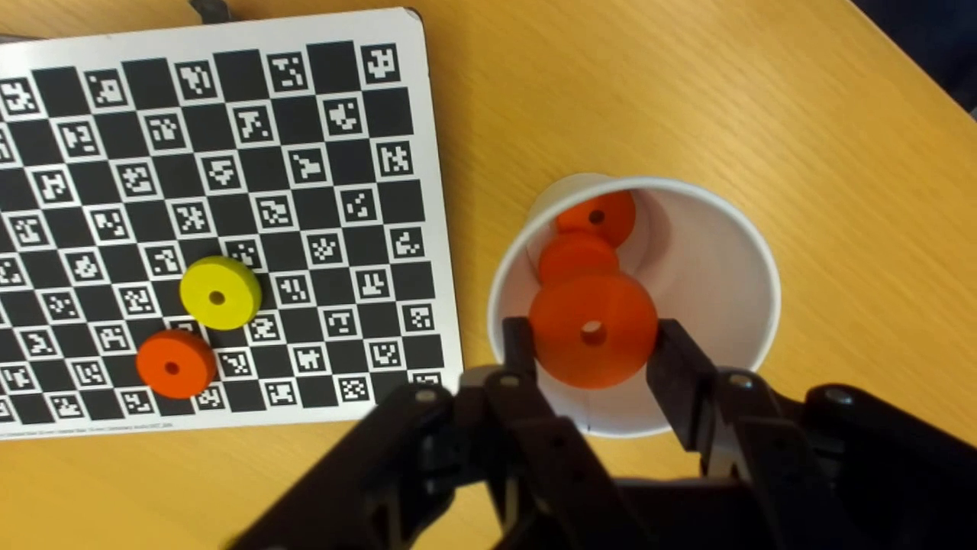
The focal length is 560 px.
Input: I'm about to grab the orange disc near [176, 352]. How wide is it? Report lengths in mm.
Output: 37 mm
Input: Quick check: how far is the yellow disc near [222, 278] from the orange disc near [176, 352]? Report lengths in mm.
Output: 51 mm
